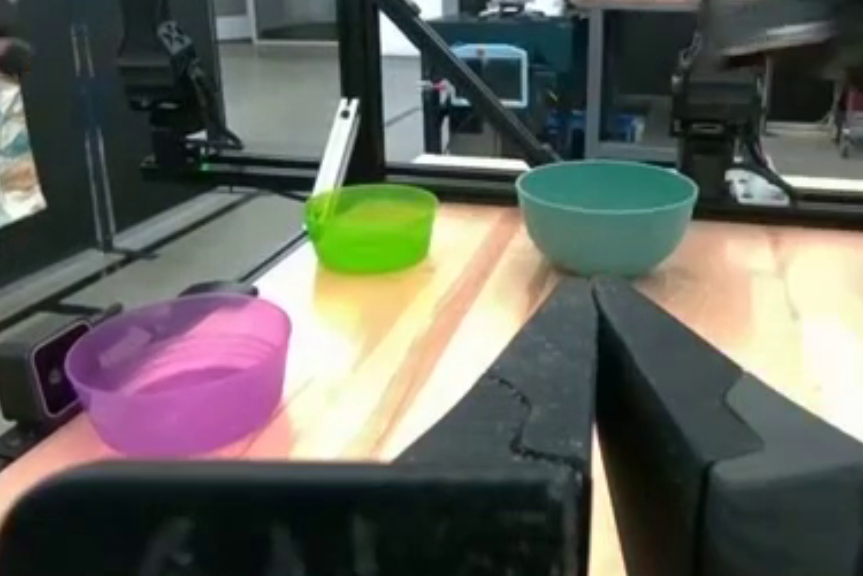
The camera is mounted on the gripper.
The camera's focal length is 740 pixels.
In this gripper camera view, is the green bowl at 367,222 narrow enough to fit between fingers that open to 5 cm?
no
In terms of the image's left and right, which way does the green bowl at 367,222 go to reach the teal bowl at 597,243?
right
